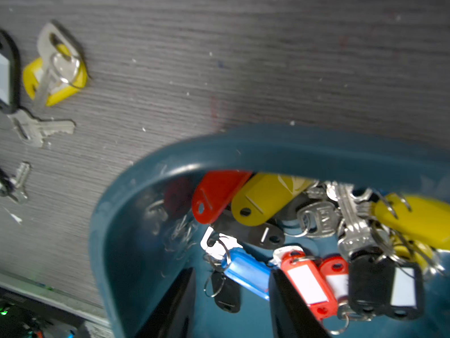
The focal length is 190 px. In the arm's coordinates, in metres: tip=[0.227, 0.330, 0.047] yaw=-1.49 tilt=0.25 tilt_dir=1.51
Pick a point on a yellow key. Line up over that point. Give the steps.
Yellow key: pixel (437, 224)
Where the gripper would land: (246, 247)
Offset right in the picture ≈ 0.084 m
Offset up in the picture ≈ 0.031 m
Picture right, in the arm's axes = (cos(yaw), sin(yaw)) = (cos(-1.49), sin(-1.49)) = (0.081, -0.997)
Picture up, in the arm's axes = (-sin(yaw), cos(yaw)) = (0.997, 0.081)
Move = offset right · picture right + offset up · picture up = 0.084 · (0.081, -0.997) + 0.031 · (0.997, 0.081) = (0.038, -0.081) m
Goal = tip + move = (0.227, 0.330) + (0.038, -0.081) = (0.265, 0.249) m
Distance to move = √(0.038² + (-0.081)²) = 0.089 m
Lined up before moving (within 0.02 m)? 0.089 ≥ 0.02, so no
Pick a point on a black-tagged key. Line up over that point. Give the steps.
Black-tagged key: pixel (229, 297)
Where the gripper would land: (246, 247)
Offset right in the picture ≈ -0.011 m
Offset up in the picture ≈ -0.051 m
Picture right, in the arm's axes = (cos(yaw), sin(yaw)) = (cos(-1.49), sin(-1.49)) = (0.081, -0.997)
Picture up, in the arm's axes = (-sin(yaw), cos(yaw)) = (0.997, 0.081)
Move = offset right · picture right + offset up · picture up = -0.011 · (0.081, -0.997) + (-0.051) · (0.997, 0.081) = (-0.052, 0.007) m
Goal = tip + move = (0.227, 0.330) + (-0.052, 0.007) = (0.175, 0.337) m
Distance to move = √((-0.052)² + 0.007²) = 0.052 m
Lined up before moving (within 0.02 m)? 0.052 ≥ 0.02, so no
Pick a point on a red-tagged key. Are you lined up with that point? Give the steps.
Red-tagged key: pixel (299, 268)
Where the gripper would land: (246, 247)
Offset right in the picture ≈ 0.032 m
Offset up in the picture ≈ -0.014 m
Picture right, in the arm's axes = (cos(yaw), sin(yaw)) = (cos(-1.49), sin(-1.49)) = (0.081, -0.997)
Picture up, in the arm's axes = (-sin(yaw), cos(yaw)) = (0.997, 0.081)
Move = offset right · picture right + offset up · picture up = 0.032 · (0.081, -0.997) + (-0.014) · (0.997, 0.081) = (-0.011, -0.033) m
Goal = tip + move = (0.227, 0.330) + (-0.011, -0.033) = (0.216, 0.297) m
Distance to move = √((-0.011)² + (-0.033)²) = 0.035 m
Lined up (within 0.02 m)? 0.035 ≥ 0.02, so no
